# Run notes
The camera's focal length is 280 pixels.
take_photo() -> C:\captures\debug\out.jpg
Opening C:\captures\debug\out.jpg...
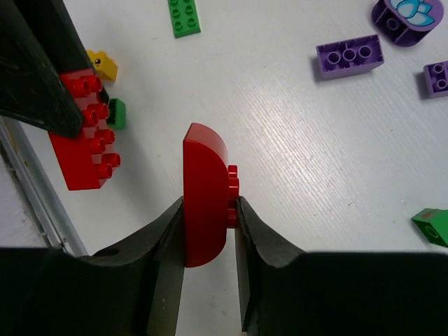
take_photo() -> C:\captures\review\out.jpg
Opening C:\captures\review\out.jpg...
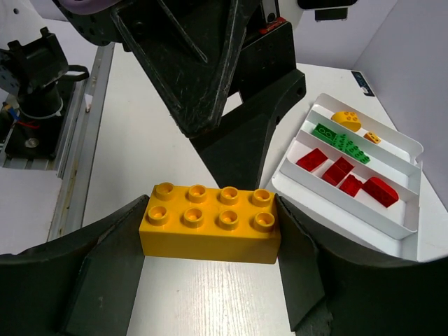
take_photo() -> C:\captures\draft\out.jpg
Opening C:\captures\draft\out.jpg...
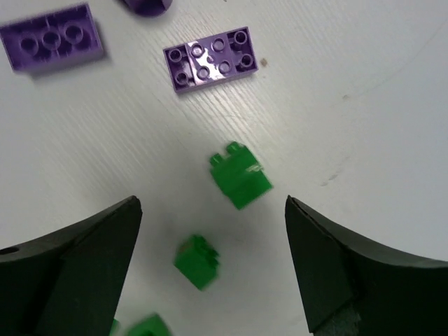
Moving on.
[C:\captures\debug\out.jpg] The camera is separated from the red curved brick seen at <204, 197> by 11.7 centimeters.
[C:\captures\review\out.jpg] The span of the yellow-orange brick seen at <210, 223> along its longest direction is 6.3 centimeters.
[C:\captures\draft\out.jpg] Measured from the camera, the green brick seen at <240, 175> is 18.6 centimeters away.
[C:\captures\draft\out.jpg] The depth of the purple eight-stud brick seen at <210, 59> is 19.6 centimeters.
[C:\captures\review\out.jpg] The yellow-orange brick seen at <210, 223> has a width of 3.5 centimeters.
